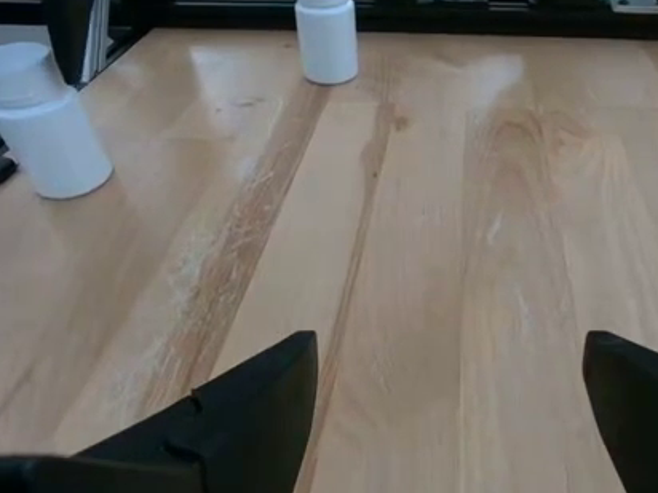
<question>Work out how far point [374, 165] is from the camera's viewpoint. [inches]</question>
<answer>Approx. 11.7 inches.</answer>
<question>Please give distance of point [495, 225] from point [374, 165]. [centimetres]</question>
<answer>Approx. 8.3 centimetres.</answer>
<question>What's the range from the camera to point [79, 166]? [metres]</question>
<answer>Approx. 0.293 metres.</answer>
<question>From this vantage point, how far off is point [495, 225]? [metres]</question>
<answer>Approx. 0.247 metres.</answer>
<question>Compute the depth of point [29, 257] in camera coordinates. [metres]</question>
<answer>Approx. 0.266 metres.</answer>
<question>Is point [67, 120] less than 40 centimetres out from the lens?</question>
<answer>Yes.</answer>
